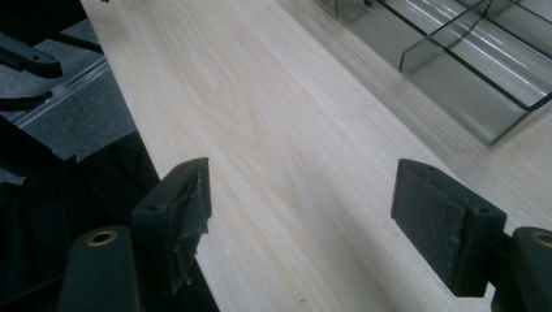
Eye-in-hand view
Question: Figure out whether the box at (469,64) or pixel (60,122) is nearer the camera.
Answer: The box at (469,64) is closer.

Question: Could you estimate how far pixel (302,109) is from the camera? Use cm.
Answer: 17.7 cm.

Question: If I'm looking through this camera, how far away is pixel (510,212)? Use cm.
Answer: That's 13.1 cm.

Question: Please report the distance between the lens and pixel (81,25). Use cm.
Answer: About 131.7 cm.

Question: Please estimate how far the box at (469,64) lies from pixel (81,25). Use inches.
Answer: Best guess: 64.6 in.

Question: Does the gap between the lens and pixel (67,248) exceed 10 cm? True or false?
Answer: true

